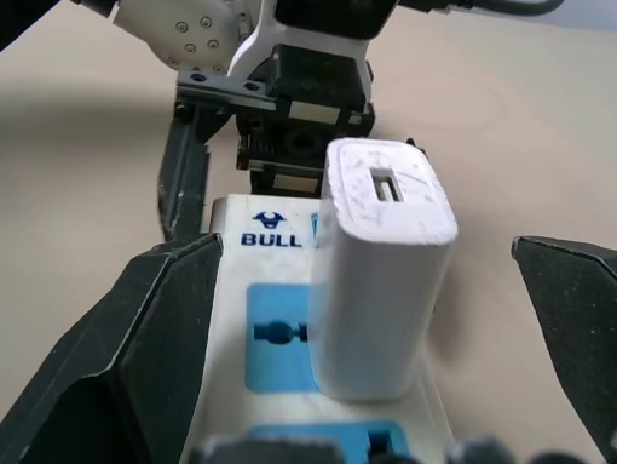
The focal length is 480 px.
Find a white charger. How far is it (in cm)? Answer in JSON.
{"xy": [388, 225], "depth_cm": 9.8}
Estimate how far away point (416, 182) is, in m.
0.113
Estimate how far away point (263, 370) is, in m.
0.118
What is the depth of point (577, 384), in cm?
8.2
